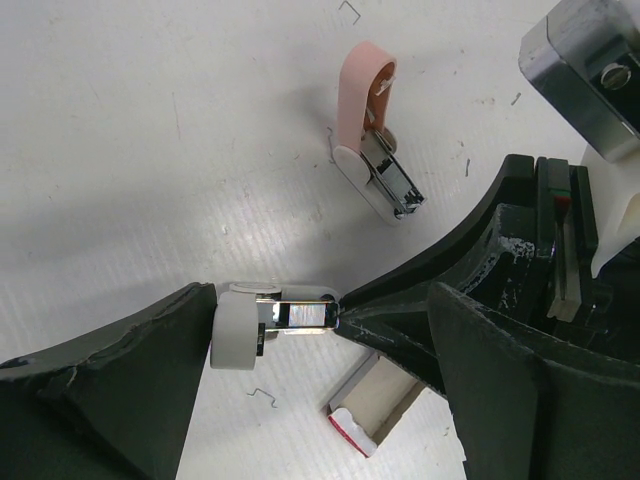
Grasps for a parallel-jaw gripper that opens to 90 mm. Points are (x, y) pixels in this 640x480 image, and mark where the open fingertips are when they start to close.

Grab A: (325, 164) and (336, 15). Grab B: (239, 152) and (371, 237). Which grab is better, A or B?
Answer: A

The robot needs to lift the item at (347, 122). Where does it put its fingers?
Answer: [[315, 141], [404, 72]]

